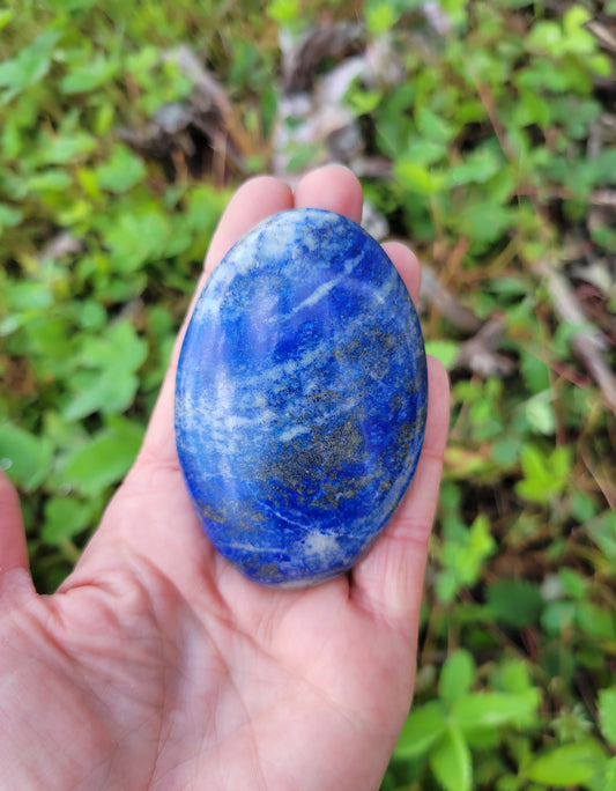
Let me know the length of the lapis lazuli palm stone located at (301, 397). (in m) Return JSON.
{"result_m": 0.087}

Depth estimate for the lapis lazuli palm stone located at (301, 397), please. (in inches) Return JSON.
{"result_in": 8.5}

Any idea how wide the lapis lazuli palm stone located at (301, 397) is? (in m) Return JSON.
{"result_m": 0.058}

